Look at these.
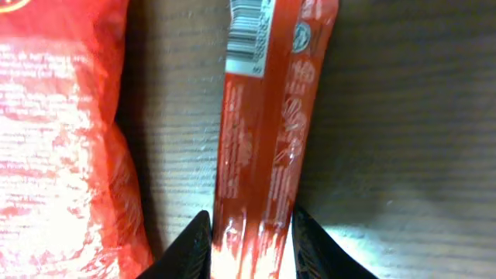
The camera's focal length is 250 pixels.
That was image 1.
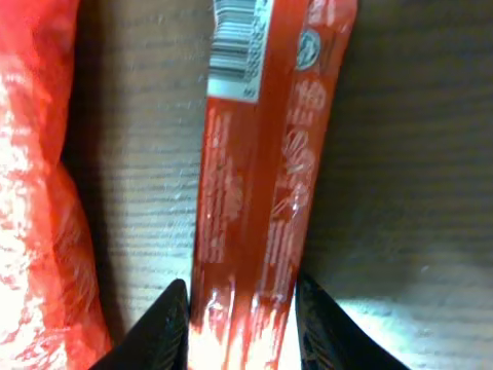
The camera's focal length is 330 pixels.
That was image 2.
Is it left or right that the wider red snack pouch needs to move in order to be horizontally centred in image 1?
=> right
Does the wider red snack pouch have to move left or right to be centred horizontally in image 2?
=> right
